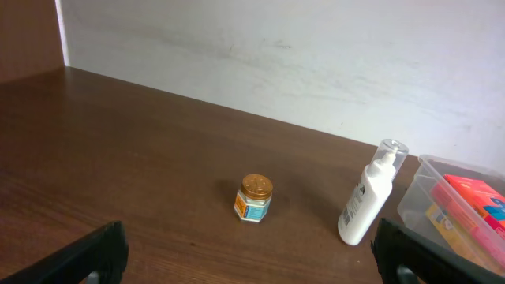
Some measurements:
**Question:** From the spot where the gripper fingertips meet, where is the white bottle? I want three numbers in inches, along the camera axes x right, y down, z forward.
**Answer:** (5.2, 0.7, 7.3)

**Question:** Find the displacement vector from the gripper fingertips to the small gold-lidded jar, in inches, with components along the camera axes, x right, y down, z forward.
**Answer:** (0.0, 1.3, 8.2)

